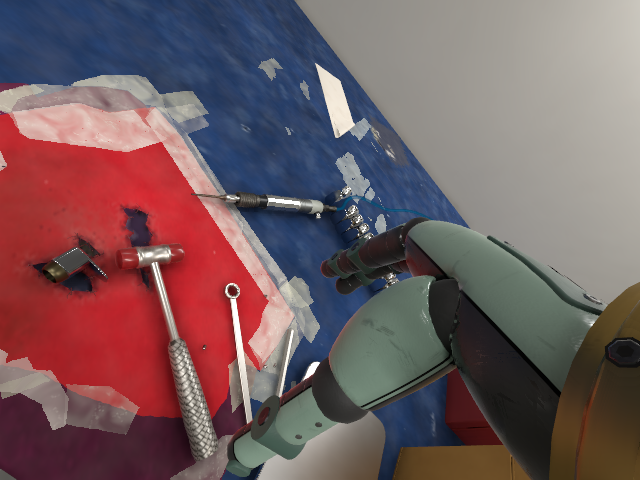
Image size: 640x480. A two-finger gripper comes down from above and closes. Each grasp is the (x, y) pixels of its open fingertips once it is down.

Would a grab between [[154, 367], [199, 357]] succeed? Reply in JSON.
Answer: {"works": true}

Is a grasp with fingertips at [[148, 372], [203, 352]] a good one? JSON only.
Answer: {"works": true}

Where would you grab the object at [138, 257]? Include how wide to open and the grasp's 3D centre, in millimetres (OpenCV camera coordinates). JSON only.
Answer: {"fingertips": [[153, 351], [191, 339]], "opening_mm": 40, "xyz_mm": [-155, 112, 330]}

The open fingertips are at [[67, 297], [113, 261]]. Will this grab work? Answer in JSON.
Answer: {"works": false, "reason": "blocked"}

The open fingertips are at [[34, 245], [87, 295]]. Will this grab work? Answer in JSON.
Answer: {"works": true}

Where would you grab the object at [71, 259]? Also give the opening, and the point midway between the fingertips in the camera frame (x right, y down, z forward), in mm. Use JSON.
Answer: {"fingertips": [[37, 287], [94, 255]], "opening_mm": 53, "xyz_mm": [-241, 29, 297]}

